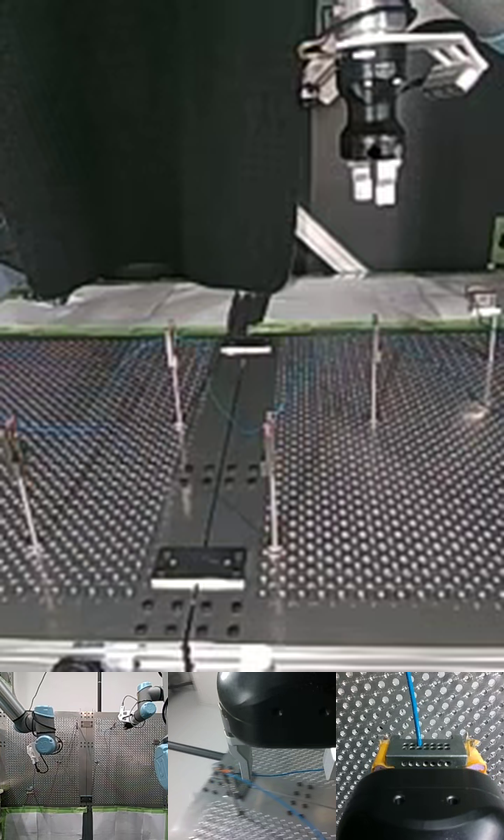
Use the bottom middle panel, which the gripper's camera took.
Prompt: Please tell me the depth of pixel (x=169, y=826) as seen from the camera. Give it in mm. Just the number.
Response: 1368

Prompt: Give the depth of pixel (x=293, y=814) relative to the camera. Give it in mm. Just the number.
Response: 510

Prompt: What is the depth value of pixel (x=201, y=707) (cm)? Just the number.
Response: 219.3

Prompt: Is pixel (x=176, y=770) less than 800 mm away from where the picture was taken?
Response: no

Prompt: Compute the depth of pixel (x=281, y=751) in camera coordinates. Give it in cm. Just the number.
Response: 66.4

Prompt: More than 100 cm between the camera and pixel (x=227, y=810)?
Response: no

